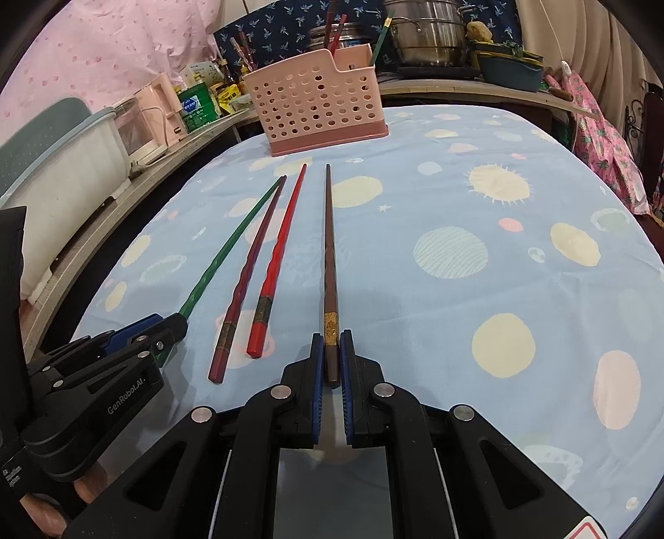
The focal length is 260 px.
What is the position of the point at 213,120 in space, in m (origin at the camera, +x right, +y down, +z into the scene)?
(-0.405, -0.532, 0.675)

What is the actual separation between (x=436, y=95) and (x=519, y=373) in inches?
26.07

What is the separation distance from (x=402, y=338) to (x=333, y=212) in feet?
0.415

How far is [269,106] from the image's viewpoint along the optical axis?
30.6 centimetres

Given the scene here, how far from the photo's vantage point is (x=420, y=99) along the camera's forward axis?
1.675 feet

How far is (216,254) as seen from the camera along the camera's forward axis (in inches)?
8.51

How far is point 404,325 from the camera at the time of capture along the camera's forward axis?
127mm

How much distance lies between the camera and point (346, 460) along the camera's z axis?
8.9 centimetres

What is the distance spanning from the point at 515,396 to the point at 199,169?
2.142 ft

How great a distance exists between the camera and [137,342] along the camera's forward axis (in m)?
0.103

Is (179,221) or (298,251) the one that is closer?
(298,251)

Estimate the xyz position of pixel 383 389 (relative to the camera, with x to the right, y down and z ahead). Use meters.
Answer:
(0.015, 0.034, 0.073)

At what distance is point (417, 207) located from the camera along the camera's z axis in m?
0.189

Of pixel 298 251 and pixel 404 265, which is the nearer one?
pixel 404 265

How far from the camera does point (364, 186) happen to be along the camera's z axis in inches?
8.95

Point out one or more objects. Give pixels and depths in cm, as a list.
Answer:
- holder (315, 99): 28.8 cm
- brown chopstick (329, 257): 16.7 cm

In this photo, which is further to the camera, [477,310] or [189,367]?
[189,367]

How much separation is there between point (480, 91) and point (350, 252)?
0.628 meters
